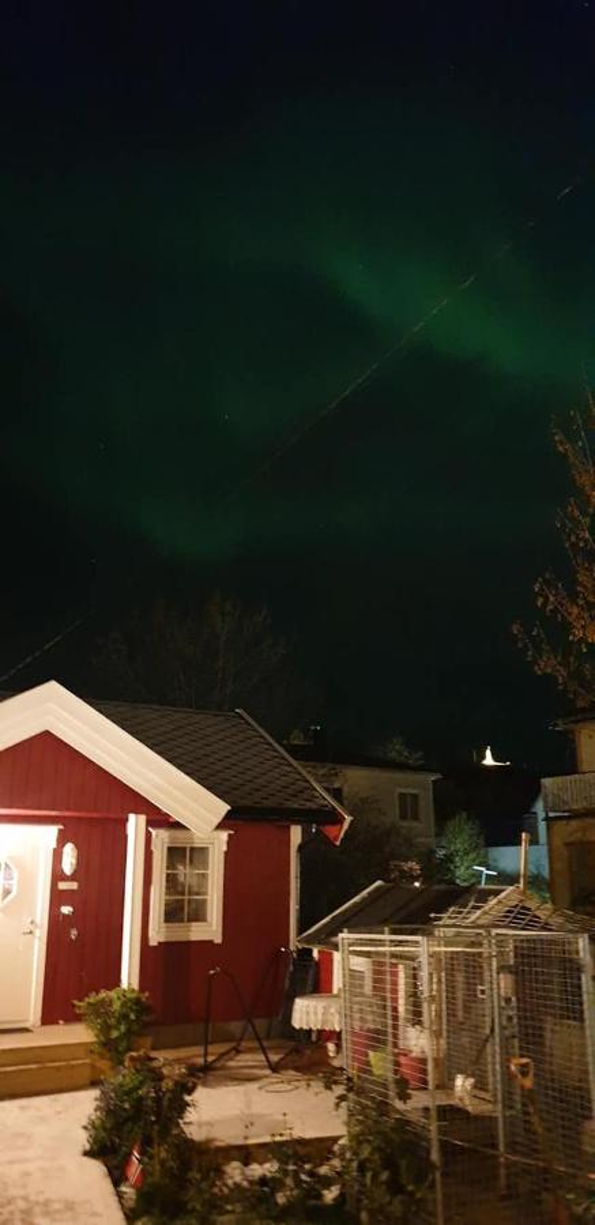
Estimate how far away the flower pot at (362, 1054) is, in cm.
810.9
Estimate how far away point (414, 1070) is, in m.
8.633
